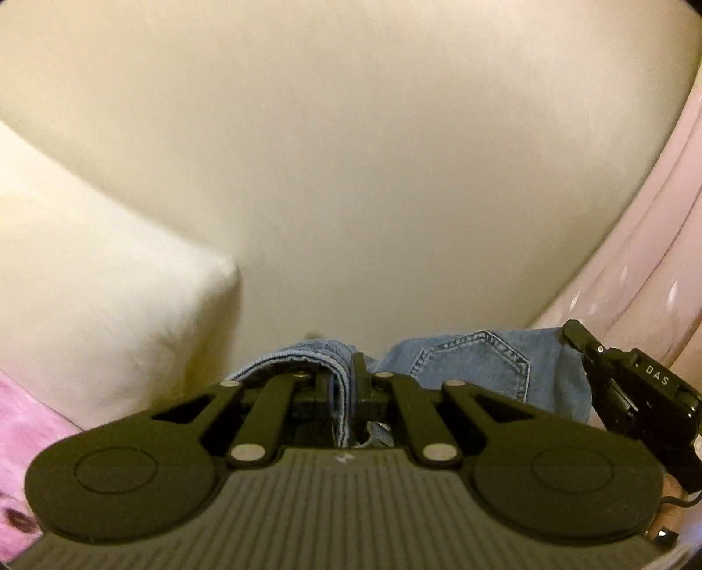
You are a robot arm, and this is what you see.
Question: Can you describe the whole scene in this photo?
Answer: A dark gripper fills the bottom of the view, with a piece of blue denim behind and between its parts. Behind that are large, smooth cream surfaces, with pink material at the lower left and shiny pale pink material at the right.

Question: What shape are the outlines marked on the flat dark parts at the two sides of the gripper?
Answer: The outlines are oval.

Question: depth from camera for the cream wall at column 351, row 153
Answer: Roughly 0.412m from the viewpoint.

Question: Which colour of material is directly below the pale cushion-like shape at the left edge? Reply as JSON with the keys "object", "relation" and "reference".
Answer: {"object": "pink patterned material", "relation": "below", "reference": "pale cushion-like shape"}

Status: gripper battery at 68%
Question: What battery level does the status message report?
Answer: The gripper battery is at 68%.

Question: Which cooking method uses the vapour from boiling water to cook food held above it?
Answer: Steaming

